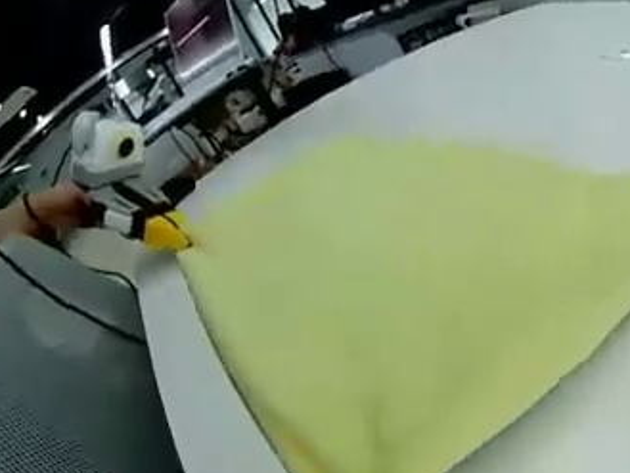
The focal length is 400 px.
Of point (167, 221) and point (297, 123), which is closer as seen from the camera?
point (167, 221)

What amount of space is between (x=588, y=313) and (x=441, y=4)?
2.475m

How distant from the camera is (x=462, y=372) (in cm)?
13.3

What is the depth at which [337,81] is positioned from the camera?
8.196 ft

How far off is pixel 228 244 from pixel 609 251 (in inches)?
11.39

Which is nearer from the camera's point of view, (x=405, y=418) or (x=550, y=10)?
(x=405, y=418)

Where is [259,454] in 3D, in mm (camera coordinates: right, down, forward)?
(-27, 94, 158)

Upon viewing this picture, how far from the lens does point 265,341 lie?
0.210 m

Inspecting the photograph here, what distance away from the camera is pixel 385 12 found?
2.586 m

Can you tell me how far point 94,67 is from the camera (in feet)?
14.937

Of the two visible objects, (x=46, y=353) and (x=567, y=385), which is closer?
(x=567, y=385)

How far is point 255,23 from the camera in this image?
19.287 ft

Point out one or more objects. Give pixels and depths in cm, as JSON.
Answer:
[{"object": "cloth", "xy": [420, 292], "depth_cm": 18.2}]

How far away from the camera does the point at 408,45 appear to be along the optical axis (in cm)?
205.7

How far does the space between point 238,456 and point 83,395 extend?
146 millimetres

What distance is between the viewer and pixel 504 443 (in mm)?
111

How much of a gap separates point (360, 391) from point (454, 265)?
78 millimetres

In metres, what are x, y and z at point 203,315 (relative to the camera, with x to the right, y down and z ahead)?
(-0.080, 0.053, 0.279)
